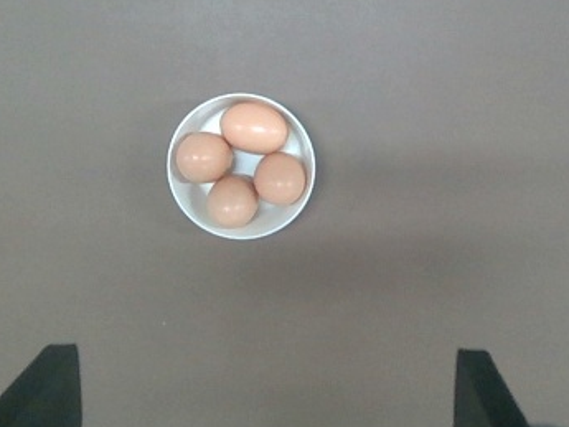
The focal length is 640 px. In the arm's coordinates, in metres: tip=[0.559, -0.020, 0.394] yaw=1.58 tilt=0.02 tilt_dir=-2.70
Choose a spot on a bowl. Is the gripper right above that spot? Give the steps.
Bowl: at (203, 121)
Where the gripper would land: (302, 164)
Gap right in the picture ≈ -0.083 m
Gap up in the picture ≈ 0.034 m
Picture right, in the arm's axes = (cos(yaw), sin(yaw)) = (cos(1.58), sin(1.58)) = (-0.009, 1.000)
Picture up, in the arm's axes = (-sin(yaw), cos(yaw)) = (-1.000, -0.009)
Move = gap right × picture right + gap up × picture up = -0.083 × (-0.009, 1.000) + 0.034 × (-1.000, -0.009) = (-0.033, -0.083) m
Goal = tip + move = (0.559, -0.020) + (-0.033, -0.083) = (0.526, -0.103) m
Distance to move = √((-0.033)² + (-0.083)²) = 0.089 m
Lined up (within 0.02 m)? 0.089 ≥ 0.02, so no
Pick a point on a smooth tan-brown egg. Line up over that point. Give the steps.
Smooth tan-brown egg: at (281, 178)
Where the gripper would land: (302, 164)
Gap right in the picture ≈ -0.017 m
Gap up in the picture ≈ -0.011 m
Picture right, in the arm's axes = (cos(yaw), sin(yaw)) = (cos(1.58), sin(1.58)) = (-0.009, 1.000)
Picture up, in the arm's axes = (-sin(yaw), cos(yaw)) = (-1.000, -0.009)
Move = gap right × picture right + gap up × picture up = -0.017 × (-0.009, 1.000) + (-0.011) × (-1.000, -0.009) = (0.011, -0.017) m
Goal = tip + move = (0.559, -0.020) + (0.011, -0.017) = (0.570, -0.037) m
Distance to move = √(0.011² + (-0.017)²) = 0.02025 m
Already lined up (within 0.02 m)? 0.02025 ≥ 0.02, so no
